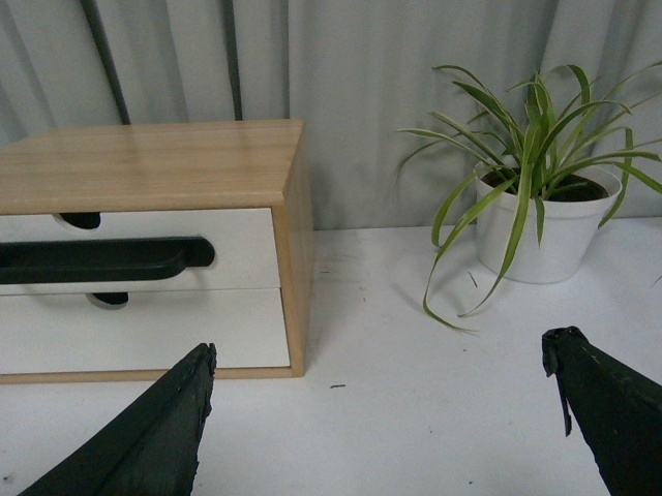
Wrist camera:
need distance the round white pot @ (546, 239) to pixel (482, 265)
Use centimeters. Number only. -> 11.3
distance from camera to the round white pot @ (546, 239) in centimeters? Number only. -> 51.5
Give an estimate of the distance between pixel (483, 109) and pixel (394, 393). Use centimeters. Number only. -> 43.2
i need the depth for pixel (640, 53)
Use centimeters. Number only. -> 53.1
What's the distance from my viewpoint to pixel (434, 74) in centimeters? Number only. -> 57.3
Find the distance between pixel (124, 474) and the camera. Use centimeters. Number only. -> 6.5
